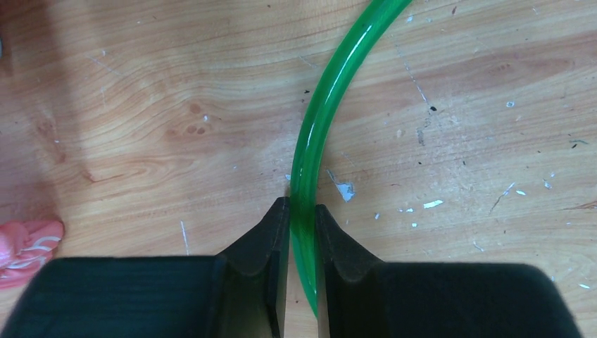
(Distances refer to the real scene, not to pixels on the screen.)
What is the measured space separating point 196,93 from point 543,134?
0.160m

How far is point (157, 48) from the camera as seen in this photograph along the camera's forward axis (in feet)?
0.490

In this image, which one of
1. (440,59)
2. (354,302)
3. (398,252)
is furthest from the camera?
(398,252)

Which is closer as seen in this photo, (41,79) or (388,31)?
(388,31)

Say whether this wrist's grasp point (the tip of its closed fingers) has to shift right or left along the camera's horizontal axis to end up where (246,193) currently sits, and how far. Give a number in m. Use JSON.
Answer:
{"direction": "left", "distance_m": 0.029}

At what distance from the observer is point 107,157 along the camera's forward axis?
0.546ft

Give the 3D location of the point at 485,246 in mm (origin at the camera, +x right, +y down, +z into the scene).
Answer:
(86, 35, 143)

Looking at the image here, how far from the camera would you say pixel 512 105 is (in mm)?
129

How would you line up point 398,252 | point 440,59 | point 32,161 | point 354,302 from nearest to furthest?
point 354,302
point 440,59
point 398,252
point 32,161

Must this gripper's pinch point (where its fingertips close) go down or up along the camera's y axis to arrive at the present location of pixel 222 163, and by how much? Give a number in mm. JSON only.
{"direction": "up", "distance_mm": 23}

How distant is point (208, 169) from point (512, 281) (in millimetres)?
145

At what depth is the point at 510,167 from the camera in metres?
0.134

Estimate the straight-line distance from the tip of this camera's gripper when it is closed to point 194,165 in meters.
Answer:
0.061

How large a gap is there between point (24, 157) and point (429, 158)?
0.735 ft

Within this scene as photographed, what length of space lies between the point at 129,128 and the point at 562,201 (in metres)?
0.213

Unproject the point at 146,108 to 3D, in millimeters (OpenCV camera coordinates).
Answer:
(-82, -33, 157)

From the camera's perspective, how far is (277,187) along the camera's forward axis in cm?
15.4

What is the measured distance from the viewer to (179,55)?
5.84 inches

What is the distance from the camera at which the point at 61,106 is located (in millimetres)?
165

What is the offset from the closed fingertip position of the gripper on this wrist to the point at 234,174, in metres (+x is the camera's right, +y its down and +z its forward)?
(-0.035, -0.017, 0.007)

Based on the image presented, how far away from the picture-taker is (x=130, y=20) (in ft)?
0.488

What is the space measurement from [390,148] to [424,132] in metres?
0.017

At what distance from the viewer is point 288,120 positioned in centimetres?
14.6

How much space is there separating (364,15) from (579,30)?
8.5 cm

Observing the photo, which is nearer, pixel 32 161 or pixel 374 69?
pixel 374 69

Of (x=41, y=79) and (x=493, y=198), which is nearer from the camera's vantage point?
(x=493, y=198)

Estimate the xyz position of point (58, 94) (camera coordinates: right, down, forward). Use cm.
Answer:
(-13.4, -4.2, 16.4)
